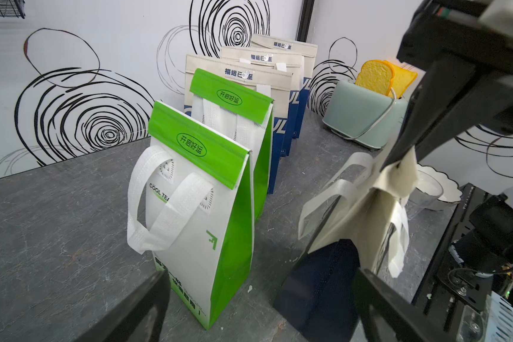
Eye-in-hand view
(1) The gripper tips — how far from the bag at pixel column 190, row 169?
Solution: 121 mm
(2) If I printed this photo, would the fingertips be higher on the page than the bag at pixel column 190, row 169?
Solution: no
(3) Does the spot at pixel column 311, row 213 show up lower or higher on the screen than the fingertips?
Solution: higher
